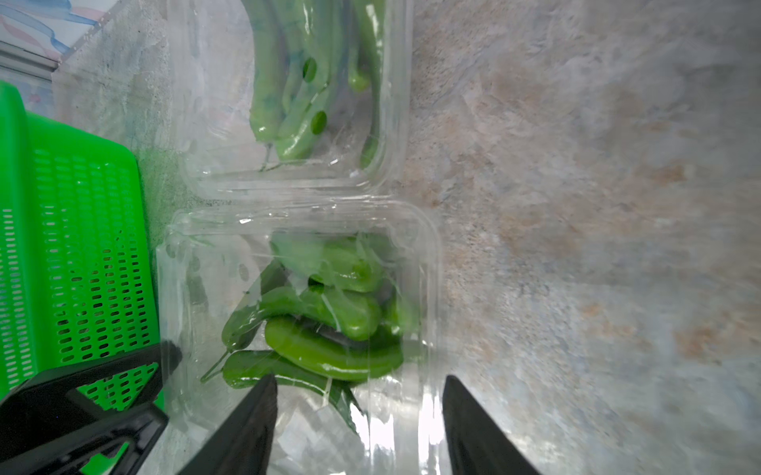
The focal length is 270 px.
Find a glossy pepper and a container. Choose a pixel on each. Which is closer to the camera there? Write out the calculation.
Glossy pepper: at (315, 353), depth ≈ 14.6 cm
Container: at (318, 447), depth ≈ 20.1 cm
Comparison: 14.6 < 20.1
Answer: glossy pepper
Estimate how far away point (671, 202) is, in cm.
10.8
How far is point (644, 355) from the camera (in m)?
0.114
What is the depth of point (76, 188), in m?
0.256
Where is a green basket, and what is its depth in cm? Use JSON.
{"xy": [77, 304], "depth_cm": 24.4}
